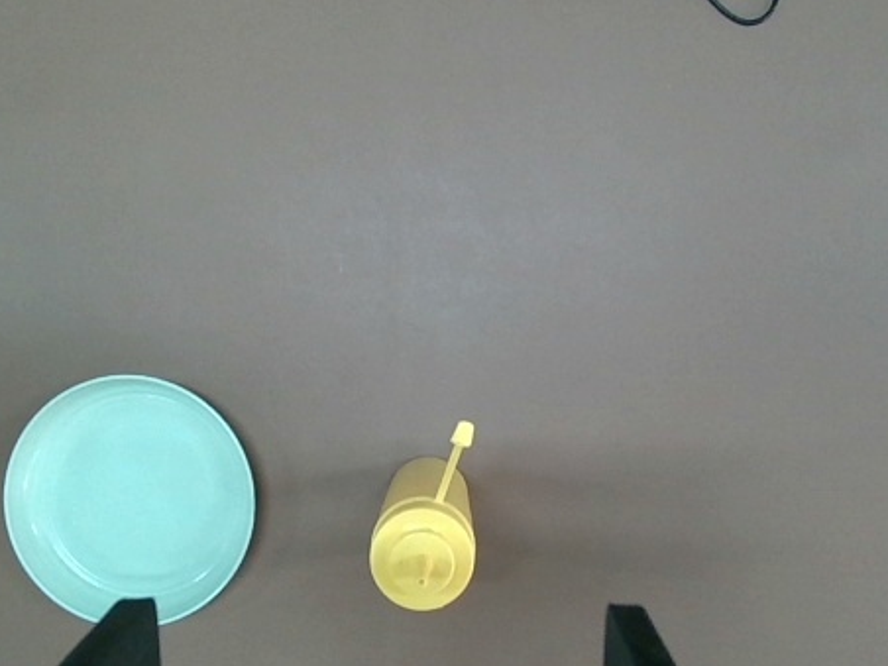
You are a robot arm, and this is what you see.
Question: What forward advance puts the fingertips level with the yellow squeeze bottle (metres)? Tell me briefly.
Answer: Approximately 0.262m.

Question: Tell me if the tool tip is pointed at the yellow squeeze bottle with no more than 0.04m of miss. (yes/no)
Answer: No.

